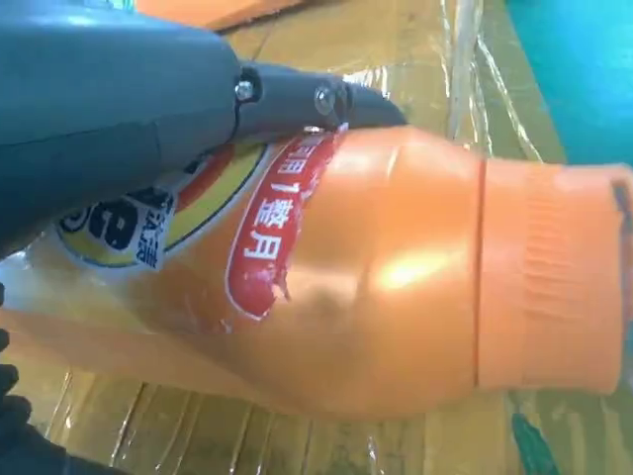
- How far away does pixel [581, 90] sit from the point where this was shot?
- 189 millimeters
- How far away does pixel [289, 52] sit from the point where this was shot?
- 296 millimeters
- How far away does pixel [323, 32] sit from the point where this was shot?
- 299 millimeters
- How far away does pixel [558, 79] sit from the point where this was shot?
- 199 millimeters
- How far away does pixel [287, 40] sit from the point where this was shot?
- 310 millimeters
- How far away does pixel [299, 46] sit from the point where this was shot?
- 297 millimeters
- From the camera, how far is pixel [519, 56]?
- 218 millimeters
